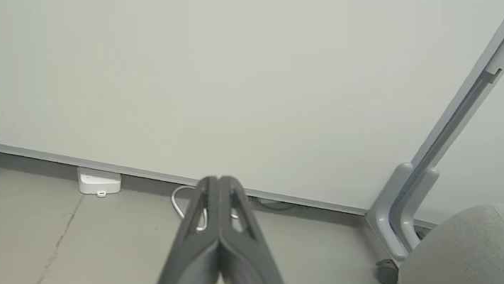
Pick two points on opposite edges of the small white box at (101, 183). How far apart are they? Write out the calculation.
Real span: about 9.3 cm
Edges: (79, 179), (120, 187)
Span in pixels = sqrt((120 - 79)^2 + (187 - 179)^2) = 42 px
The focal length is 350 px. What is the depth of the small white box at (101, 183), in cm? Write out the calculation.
Depth = focal length * real span / span in pixels = 350 * 9.3 / 42 = 77.5 cm
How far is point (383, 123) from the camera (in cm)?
77.4
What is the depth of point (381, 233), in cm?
87.3
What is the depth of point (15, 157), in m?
0.829
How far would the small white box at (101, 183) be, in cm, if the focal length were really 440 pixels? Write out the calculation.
Depth = focal length * real span / span in pixels = 440 * 9.3 / 42 = 97.4 cm
